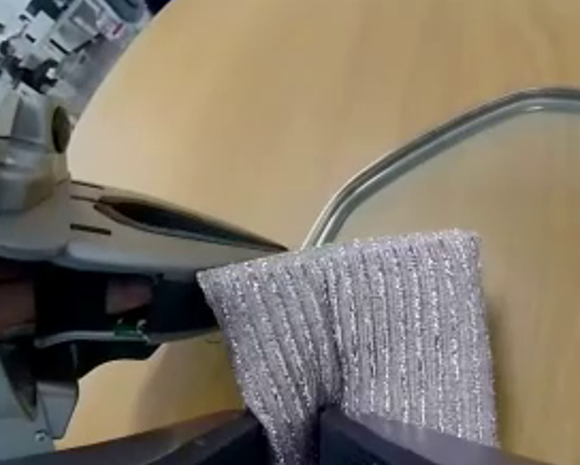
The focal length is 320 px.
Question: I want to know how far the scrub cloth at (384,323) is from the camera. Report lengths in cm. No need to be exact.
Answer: around 11 centimetres

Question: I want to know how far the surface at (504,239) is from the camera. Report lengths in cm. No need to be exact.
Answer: around 13 centimetres

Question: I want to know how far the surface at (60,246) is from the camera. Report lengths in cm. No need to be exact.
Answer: around 8 centimetres

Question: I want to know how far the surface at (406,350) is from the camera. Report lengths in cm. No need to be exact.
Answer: around 10 centimetres

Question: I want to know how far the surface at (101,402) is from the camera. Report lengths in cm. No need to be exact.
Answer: around 21 centimetres

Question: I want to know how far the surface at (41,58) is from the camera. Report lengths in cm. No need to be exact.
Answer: around 344 centimetres

